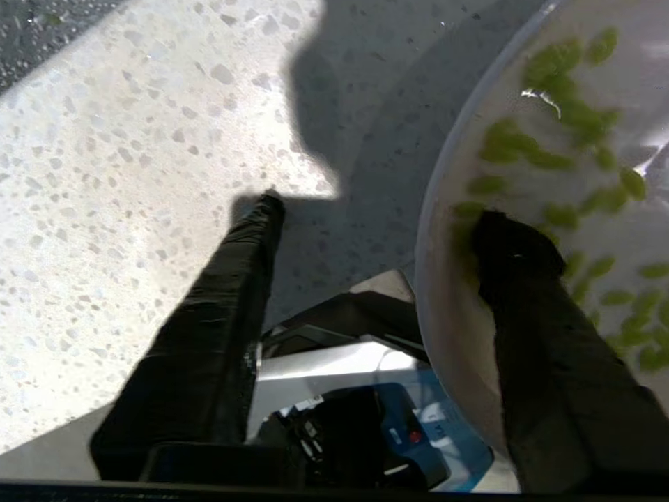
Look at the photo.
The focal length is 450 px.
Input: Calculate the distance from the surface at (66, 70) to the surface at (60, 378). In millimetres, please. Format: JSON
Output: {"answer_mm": 113}
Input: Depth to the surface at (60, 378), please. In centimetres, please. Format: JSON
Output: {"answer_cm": 17.2}
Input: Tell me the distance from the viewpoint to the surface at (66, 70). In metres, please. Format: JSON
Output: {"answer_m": 0.136}
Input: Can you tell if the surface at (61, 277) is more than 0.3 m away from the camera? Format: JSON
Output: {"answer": false}
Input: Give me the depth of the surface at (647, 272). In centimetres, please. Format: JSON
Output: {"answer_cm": 15.4}
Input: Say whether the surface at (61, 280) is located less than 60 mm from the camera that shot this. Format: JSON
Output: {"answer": false}
